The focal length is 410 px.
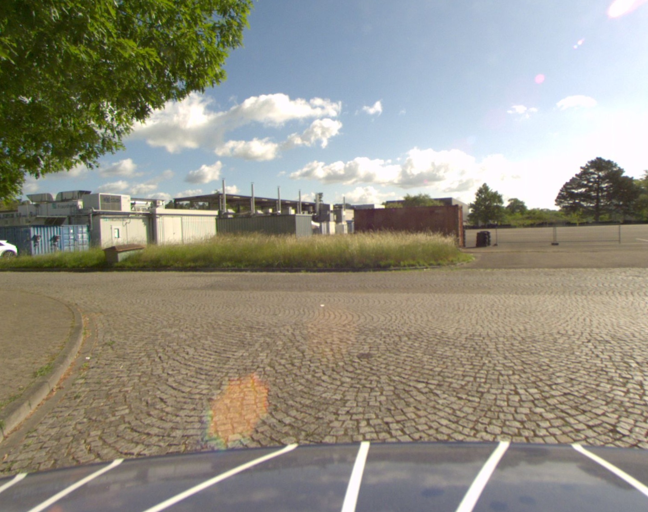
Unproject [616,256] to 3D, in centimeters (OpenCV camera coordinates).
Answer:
(1225, 2, 1599)

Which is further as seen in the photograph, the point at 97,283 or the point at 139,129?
the point at 97,283

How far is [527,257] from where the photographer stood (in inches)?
683

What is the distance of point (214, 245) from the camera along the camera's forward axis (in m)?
20.3

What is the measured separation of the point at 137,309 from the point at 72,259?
16134 mm

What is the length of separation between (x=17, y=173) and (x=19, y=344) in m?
2.72

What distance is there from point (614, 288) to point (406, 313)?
17.7ft

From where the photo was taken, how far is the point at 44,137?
6.36 meters

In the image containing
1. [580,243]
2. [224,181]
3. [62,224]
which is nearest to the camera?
[580,243]

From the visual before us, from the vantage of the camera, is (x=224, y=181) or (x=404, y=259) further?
(x=224, y=181)

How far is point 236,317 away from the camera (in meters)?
8.56

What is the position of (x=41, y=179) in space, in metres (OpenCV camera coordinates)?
(-4.81, -1.33, 7.64)

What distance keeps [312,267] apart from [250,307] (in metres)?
7.61

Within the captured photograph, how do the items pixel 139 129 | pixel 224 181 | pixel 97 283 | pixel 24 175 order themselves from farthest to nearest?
1. pixel 224 181
2. pixel 97 283
3. pixel 24 175
4. pixel 139 129

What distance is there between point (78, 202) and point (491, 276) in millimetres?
41430

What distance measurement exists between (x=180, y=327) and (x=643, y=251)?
65.3 feet

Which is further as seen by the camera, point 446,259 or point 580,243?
point 580,243

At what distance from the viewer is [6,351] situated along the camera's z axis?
6.51 m

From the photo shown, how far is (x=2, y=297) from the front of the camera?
504 inches

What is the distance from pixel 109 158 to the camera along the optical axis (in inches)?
299

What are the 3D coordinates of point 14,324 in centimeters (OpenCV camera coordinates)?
(-572, 127, 848)

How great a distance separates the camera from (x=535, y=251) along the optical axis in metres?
19.5

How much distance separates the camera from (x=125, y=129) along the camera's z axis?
7.08 meters
